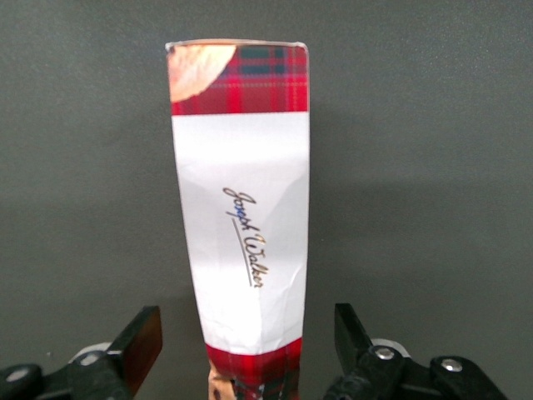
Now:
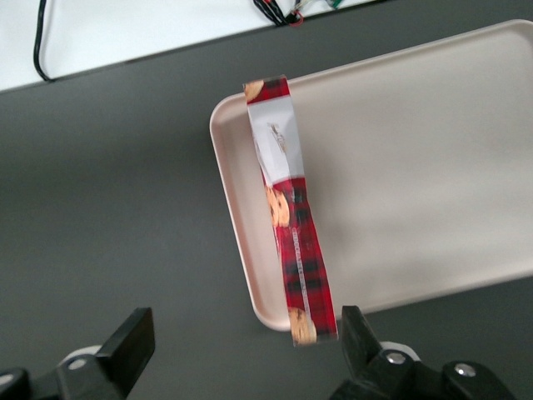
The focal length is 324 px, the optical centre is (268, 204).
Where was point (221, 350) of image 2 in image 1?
out of view
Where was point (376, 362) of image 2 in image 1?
on the gripper
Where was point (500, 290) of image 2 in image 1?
out of view
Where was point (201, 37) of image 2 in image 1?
out of view
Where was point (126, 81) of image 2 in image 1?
out of view
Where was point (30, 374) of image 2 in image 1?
on the gripper
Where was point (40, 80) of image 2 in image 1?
out of view
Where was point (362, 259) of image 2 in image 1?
out of view
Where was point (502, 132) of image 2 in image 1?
out of view
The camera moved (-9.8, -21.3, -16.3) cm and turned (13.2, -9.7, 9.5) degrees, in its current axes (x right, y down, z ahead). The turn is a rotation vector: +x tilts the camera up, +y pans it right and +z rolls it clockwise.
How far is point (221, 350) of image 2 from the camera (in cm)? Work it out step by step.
Same point in image 1: out of view, so can't triangulate
Depth by eye: about 35.2 cm
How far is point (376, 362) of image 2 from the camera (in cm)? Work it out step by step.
Same point in image 1: it moves with the camera, so can't triangulate
Depth by eye: about 10.1 cm
